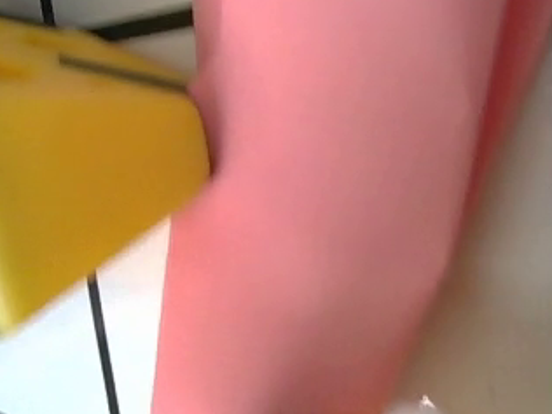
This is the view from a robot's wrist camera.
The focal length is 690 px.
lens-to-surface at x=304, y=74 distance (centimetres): 9
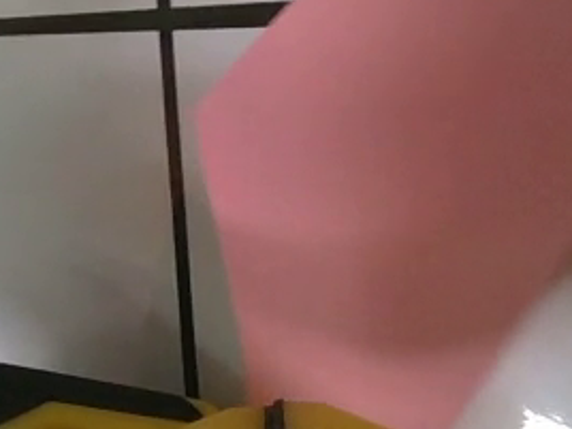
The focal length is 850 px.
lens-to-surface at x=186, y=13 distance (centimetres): 14
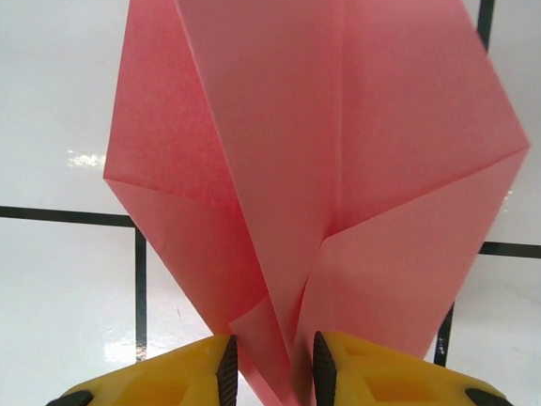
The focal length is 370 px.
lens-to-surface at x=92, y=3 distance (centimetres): 12
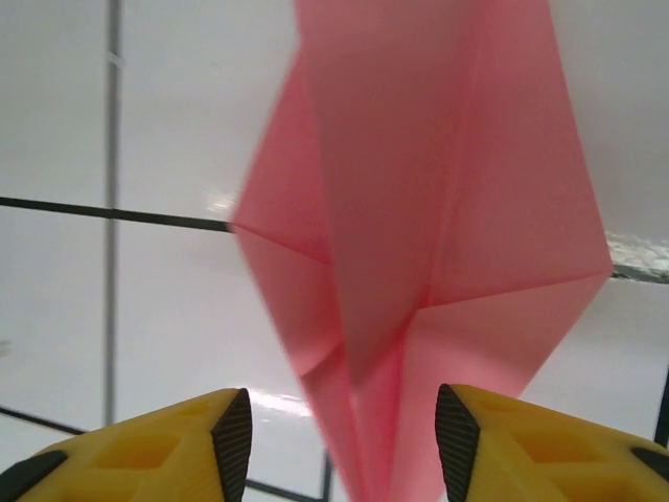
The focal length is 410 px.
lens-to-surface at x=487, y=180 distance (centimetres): 12
